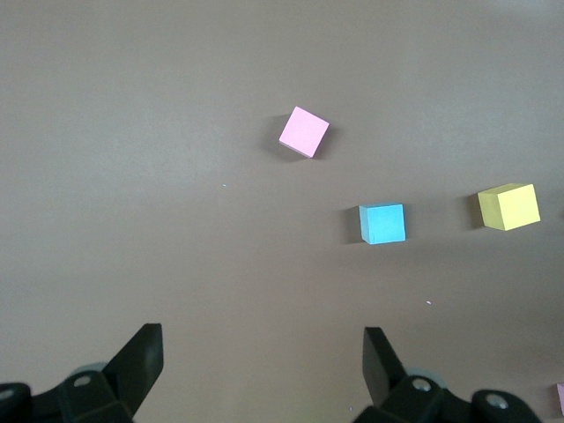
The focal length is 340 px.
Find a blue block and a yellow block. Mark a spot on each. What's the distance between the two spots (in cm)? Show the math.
Blue block: at (382, 225), depth ~ 55.9 cm
Yellow block: at (508, 206), depth ~ 55.5 cm
Offset across the image ~ 20.8 cm
Depth offset = 55.9 - 55.5 = 0.4 cm
Straight-line distance = sqrt(offset across the image**2 + depth offset**2) = sqrt(20.8**2 + 0.4**2) = 20.8 cm
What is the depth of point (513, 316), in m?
0.644
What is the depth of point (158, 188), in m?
0.612
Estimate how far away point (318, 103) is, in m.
0.595
